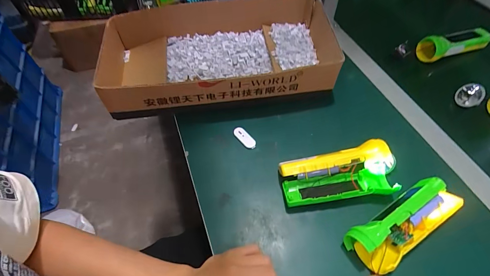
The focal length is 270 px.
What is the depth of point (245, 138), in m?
0.479
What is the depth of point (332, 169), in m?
0.393
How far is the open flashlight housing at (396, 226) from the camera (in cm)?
37.1
